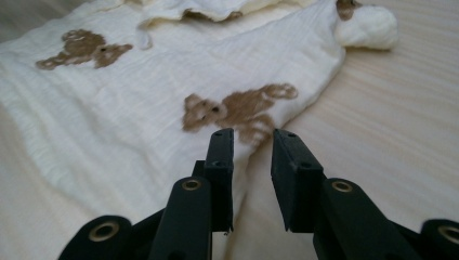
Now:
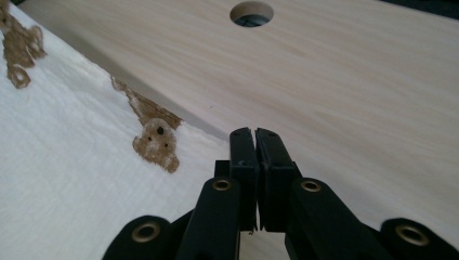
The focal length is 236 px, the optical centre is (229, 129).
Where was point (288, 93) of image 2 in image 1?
out of view
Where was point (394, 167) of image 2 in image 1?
out of view
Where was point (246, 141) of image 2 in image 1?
on the gripper
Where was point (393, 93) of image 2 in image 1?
out of view
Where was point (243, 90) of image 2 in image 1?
out of view
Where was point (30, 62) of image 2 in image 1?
out of view
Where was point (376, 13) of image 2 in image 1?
out of view
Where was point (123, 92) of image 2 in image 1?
out of view
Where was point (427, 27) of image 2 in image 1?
out of view
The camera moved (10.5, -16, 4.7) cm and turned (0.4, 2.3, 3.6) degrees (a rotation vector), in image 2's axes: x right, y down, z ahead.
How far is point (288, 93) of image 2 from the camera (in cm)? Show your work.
Same point in image 1: out of view, so can't triangulate
Depth ≈ 20.6 cm
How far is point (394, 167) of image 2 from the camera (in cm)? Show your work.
Same point in image 1: out of view, so can't triangulate
Depth ≈ 16.5 cm
